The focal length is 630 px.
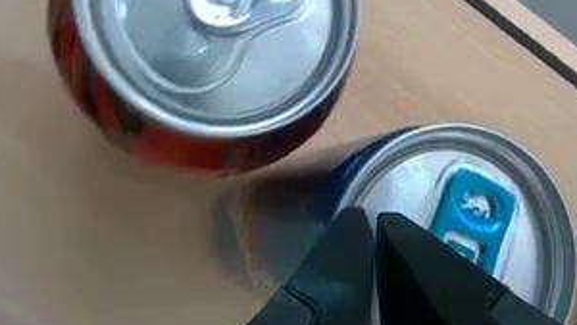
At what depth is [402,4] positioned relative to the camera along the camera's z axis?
264 mm

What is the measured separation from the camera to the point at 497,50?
275 mm

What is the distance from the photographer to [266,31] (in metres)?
0.120

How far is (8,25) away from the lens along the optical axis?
8.81 inches

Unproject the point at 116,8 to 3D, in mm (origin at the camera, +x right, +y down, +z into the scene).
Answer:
(-31, -28, 114)

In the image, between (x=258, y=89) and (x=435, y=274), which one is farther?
(x=258, y=89)

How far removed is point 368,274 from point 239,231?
0.535ft

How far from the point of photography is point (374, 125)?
0.257 m

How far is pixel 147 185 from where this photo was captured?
9.15 inches

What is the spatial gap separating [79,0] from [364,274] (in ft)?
0.236

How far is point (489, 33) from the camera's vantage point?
10.80 inches

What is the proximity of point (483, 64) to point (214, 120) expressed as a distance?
189 millimetres

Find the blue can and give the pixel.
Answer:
[462, 249]

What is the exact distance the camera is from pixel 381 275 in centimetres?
9.2

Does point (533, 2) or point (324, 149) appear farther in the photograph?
point (533, 2)

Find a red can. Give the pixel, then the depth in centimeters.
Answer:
(202, 8), 11.6 centimeters

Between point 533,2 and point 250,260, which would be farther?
point 533,2

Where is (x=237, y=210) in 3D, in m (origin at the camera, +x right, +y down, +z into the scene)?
(-0.019, 0.018, 0.241)

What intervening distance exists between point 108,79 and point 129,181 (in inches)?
4.82
